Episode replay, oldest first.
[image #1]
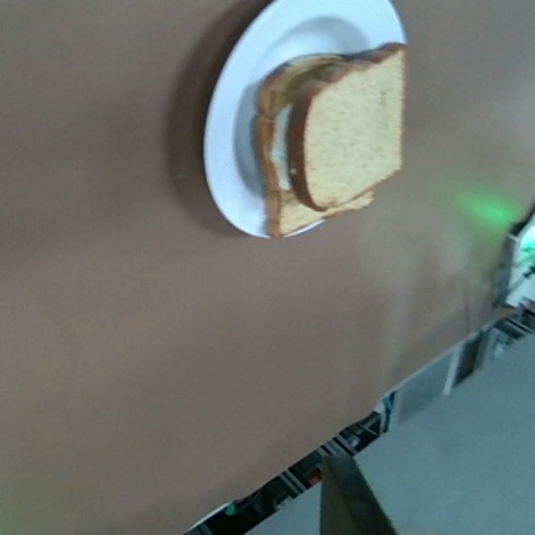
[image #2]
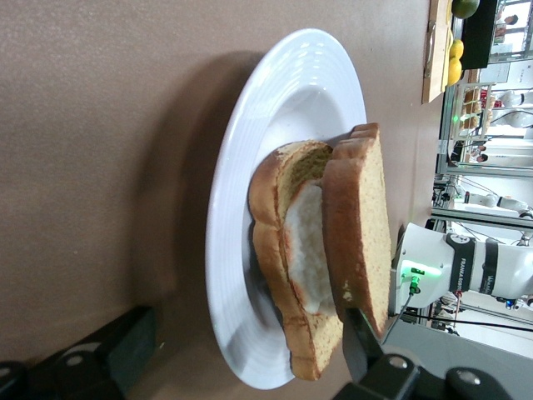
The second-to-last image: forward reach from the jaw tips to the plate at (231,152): 0.33 m
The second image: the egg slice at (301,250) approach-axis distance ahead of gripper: 0.03 m
